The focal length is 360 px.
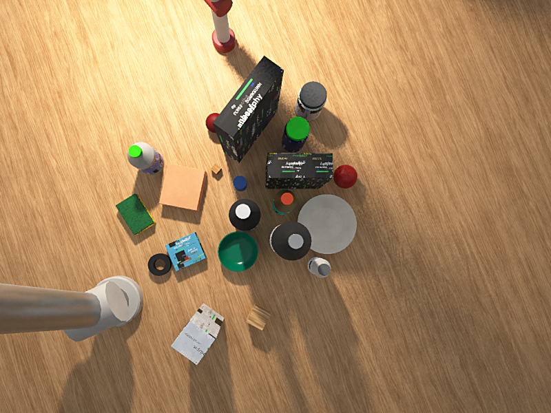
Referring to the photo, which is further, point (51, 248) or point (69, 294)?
point (51, 248)

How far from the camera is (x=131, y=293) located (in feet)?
3.159

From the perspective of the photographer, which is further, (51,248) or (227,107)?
(51,248)

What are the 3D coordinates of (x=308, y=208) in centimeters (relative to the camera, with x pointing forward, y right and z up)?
(102.9, 9.6, -0.7)

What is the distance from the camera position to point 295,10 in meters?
1.092

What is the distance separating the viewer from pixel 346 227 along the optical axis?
103.5cm

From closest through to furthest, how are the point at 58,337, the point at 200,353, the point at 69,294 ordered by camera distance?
the point at 69,294, the point at 200,353, the point at 58,337

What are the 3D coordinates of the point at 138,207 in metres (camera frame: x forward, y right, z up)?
(0.990, -0.382, -0.003)

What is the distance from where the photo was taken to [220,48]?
3.416 ft

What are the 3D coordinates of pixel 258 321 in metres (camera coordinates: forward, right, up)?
(0.961, -0.046, -0.311)

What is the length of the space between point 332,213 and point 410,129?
13.83 inches

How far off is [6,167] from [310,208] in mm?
870

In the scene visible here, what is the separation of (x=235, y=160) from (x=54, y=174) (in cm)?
51.7

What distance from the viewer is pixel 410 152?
3.523 ft

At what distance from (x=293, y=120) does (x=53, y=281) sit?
0.793m

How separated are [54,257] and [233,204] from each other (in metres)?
0.562

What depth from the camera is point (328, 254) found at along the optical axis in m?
1.035

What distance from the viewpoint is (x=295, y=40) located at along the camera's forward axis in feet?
3.556

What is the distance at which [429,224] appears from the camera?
3.474 ft

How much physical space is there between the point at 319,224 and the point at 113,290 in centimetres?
56.9

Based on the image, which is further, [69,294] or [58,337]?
[58,337]

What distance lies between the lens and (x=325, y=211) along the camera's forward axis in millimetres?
1041

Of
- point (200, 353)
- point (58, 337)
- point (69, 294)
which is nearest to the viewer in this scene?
point (69, 294)
